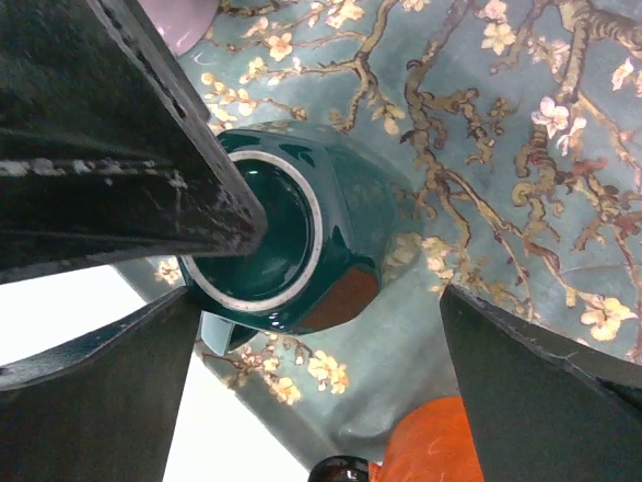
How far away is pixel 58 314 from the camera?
30.0cm

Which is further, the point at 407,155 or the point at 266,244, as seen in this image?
the point at 407,155

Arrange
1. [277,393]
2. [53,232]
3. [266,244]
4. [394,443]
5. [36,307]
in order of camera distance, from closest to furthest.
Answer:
[53,232]
[266,244]
[394,443]
[277,393]
[36,307]

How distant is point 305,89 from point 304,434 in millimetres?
194

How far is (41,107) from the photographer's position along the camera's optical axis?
0.073 m

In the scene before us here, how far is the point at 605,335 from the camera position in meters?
0.197

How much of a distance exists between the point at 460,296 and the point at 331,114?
0.445ft

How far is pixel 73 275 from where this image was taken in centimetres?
29.4

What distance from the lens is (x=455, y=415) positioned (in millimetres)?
197

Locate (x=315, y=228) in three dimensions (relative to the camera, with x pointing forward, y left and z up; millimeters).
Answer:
(117, 1, 3)

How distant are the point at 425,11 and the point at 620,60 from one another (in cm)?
9.3

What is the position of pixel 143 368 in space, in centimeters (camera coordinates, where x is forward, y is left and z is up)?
(10.3, 4.3, -3.1)

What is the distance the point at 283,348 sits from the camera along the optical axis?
0.805 feet

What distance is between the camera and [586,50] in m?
0.196

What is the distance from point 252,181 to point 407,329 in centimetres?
13.3

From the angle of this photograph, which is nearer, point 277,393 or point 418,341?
point 418,341

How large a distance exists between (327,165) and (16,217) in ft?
0.247

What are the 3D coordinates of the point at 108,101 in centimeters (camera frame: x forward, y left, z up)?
(7.8, 3.9, 2.5)

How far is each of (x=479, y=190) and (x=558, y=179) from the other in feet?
0.117

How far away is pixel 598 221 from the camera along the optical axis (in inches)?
7.72

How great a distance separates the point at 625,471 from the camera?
6.3 centimetres

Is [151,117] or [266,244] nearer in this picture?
[151,117]

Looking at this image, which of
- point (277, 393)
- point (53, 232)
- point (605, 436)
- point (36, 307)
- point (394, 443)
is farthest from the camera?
point (36, 307)
